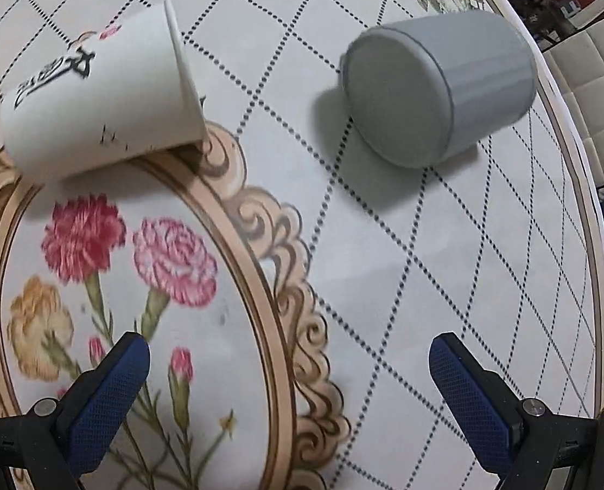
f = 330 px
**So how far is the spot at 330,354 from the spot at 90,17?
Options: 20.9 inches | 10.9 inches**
10.9 inches

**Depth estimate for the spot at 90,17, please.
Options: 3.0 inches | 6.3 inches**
6.3 inches

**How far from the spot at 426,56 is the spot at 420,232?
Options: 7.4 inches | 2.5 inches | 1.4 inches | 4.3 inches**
4.3 inches

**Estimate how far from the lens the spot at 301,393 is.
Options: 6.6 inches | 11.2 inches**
6.6 inches

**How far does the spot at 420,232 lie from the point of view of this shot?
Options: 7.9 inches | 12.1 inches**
7.9 inches

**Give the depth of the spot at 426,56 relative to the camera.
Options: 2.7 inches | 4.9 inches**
4.9 inches

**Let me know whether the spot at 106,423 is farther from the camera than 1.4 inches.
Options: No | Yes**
Yes

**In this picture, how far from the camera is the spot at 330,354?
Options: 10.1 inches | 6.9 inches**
6.9 inches

